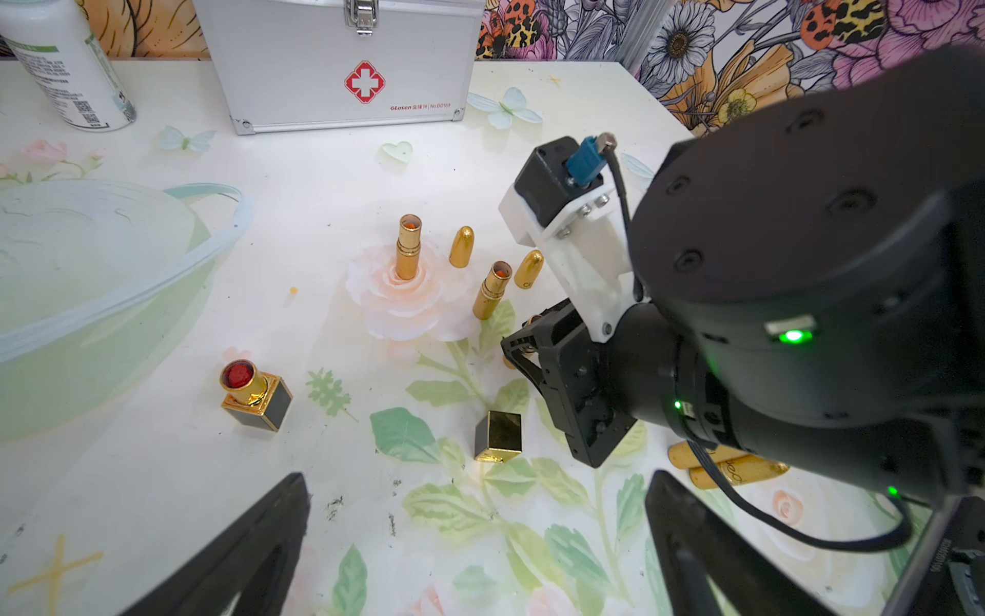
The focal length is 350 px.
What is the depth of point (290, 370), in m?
0.248
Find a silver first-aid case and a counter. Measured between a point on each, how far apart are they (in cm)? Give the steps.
Silver first-aid case: pixel (340, 64), depth ≈ 33.8 cm
Counter: pixel (134, 480), depth ≈ 19.7 cm
Gap across the image ≈ 31.6 cm
Depth gap = 33.8 − 19.7 = 14.1 cm
Total distance = √(gap across the image² + depth gap²) = √(31.6² + 14.1²) = 34.6 cm
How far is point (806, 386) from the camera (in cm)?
8.6
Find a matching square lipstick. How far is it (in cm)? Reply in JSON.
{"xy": [256, 395], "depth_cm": 19.3}
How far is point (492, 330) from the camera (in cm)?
30.7
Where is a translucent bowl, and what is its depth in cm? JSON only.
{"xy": [96, 298], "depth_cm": 24.1}
